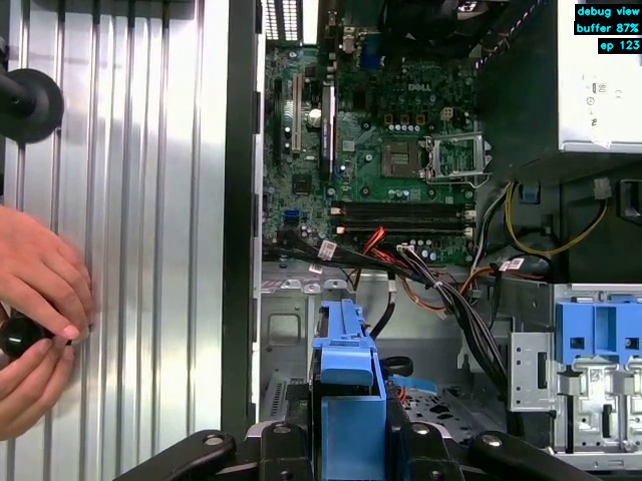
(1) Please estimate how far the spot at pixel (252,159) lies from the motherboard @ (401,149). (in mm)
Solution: Close to 219 millimetres.
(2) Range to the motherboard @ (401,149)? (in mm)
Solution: Maybe 448 millimetres.
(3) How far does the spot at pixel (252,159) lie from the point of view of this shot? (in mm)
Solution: It's about 287 millimetres away.
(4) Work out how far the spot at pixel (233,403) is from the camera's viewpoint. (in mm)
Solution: Its depth is about 281 millimetres.
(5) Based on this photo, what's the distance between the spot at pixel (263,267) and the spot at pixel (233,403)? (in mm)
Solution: Approximately 191 millimetres.
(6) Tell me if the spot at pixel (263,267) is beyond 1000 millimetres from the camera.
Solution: No
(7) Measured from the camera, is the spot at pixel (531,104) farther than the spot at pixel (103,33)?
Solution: No
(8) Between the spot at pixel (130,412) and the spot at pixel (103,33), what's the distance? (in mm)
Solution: ~437 millimetres
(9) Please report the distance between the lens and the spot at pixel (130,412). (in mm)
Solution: About 448 millimetres from the camera.
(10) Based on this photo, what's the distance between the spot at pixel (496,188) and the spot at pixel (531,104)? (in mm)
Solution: I'd say 125 millimetres.
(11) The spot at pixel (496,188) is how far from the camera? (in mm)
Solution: Approximately 461 millimetres.
